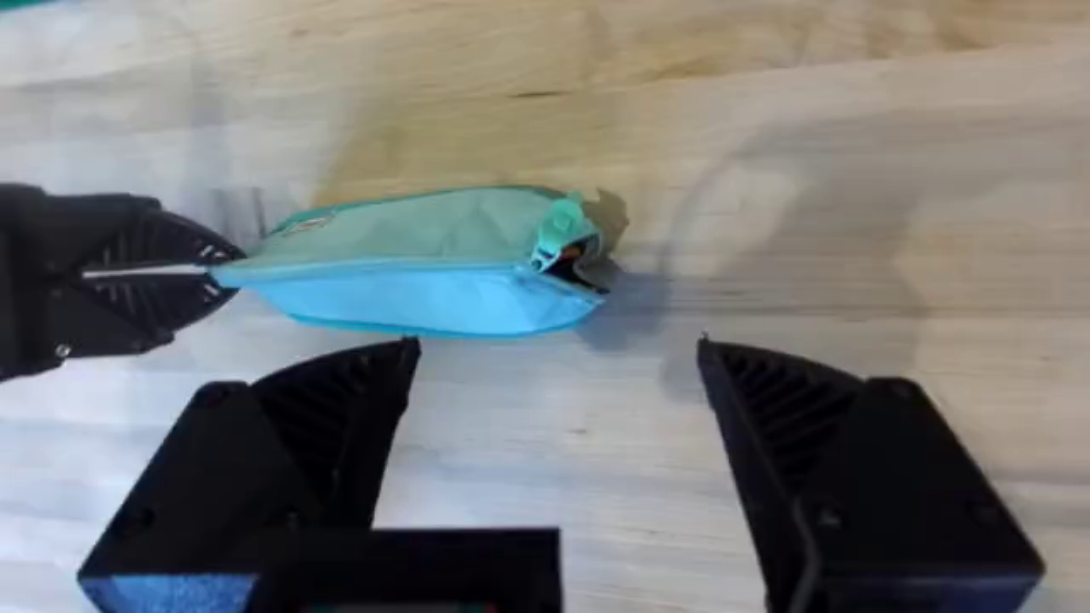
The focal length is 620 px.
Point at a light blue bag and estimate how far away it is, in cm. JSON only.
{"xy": [452, 263], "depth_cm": 31.3}
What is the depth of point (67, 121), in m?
0.488
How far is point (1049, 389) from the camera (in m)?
0.320
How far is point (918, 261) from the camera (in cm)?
33.0
